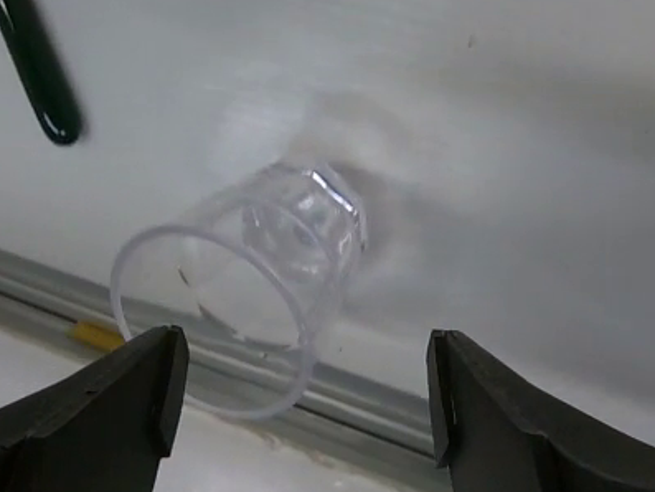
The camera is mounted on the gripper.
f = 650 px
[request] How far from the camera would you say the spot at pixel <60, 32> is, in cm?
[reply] Roughly 23.7 centimeters.
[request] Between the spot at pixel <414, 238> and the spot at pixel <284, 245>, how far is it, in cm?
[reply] Roughly 5.1 centimeters.
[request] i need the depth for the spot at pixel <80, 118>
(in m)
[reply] Roughly 0.252 meters.
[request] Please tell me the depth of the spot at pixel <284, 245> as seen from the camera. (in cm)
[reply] Roughly 24.3 centimeters.
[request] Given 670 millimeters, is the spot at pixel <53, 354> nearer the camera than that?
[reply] Yes.
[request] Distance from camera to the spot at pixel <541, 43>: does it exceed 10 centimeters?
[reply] Yes.
